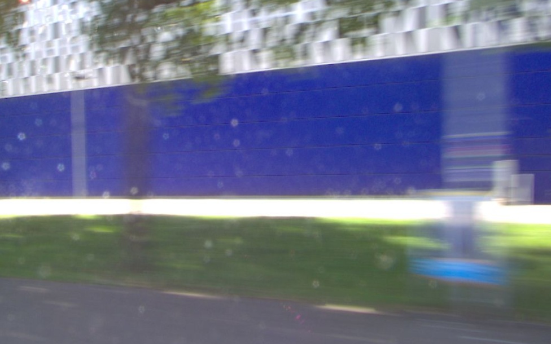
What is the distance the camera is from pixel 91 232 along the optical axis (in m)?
12.0

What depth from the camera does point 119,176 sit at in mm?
23873

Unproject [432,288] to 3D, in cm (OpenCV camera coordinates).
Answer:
(164, 120, 620)

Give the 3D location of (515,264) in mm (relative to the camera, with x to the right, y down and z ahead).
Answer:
(3399, 1296, 8586)

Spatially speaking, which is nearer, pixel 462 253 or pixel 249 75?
pixel 462 253

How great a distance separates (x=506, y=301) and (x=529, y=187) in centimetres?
1422

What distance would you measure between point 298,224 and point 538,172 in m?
10.7

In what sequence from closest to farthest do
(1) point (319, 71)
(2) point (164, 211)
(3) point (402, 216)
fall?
(3) point (402, 216)
(2) point (164, 211)
(1) point (319, 71)

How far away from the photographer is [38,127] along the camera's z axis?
82.6 ft

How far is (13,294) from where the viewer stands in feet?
21.9

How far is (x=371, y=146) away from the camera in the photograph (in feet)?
68.5

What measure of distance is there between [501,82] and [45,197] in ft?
63.8

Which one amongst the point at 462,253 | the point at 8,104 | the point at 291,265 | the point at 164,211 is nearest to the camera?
the point at 462,253

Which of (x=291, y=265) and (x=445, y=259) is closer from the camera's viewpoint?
(x=445, y=259)

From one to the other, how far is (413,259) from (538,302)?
268 centimetres

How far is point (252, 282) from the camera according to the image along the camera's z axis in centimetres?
732

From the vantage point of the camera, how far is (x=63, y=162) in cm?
2477

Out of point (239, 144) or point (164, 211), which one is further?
point (239, 144)

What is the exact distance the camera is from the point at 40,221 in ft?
45.7

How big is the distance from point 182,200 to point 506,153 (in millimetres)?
11507

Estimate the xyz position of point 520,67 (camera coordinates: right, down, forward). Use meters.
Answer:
(7.79, -3.22, 19.55)

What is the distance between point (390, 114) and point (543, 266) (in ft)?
41.2

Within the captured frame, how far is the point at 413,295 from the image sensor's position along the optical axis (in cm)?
672
